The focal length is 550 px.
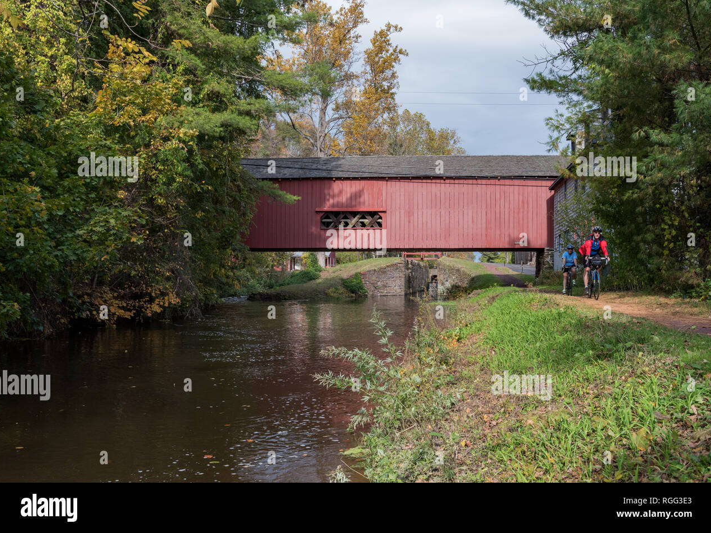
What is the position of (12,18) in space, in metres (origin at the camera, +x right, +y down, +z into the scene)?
(-2.67, -1.92, 4.25)

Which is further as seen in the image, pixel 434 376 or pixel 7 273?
pixel 7 273

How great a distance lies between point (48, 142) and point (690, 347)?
11.1m

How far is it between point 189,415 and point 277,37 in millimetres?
14535

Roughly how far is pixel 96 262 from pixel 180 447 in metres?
7.41

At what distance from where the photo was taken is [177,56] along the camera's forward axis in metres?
15.5

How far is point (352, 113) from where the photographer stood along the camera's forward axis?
35.9 meters

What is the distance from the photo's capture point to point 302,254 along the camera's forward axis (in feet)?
147

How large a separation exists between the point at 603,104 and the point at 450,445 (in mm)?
11967

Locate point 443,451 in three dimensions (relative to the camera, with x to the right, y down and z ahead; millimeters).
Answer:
(769, 1611, 4761)

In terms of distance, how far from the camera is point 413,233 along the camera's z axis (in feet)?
80.7

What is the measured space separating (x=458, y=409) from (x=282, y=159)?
2289 cm

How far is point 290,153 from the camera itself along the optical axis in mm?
50102

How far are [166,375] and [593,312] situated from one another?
755 centimetres

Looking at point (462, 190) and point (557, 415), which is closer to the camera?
point (557, 415)

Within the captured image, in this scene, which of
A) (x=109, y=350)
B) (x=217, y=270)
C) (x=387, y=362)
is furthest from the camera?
(x=217, y=270)

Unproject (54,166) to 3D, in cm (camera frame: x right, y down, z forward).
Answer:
(-551, -182, 1002)

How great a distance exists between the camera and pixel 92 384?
8.81 meters

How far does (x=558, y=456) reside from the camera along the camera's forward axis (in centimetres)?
426

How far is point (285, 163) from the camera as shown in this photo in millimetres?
26349

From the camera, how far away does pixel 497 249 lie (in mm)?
24615

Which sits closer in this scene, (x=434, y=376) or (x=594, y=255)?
(x=434, y=376)
